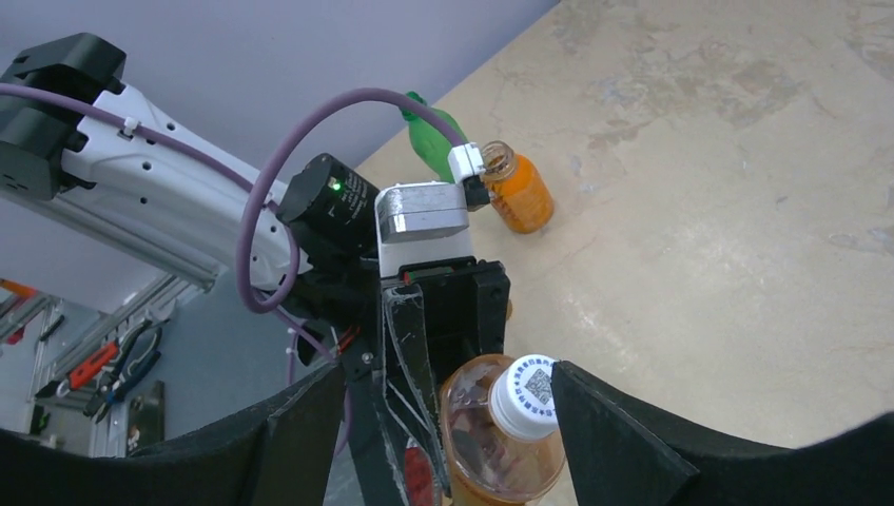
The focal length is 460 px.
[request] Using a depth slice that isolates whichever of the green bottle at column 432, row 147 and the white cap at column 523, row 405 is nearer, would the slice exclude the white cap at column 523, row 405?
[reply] no
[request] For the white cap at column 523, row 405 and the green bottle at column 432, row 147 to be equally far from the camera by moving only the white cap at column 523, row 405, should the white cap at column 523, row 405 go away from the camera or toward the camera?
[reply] away from the camera
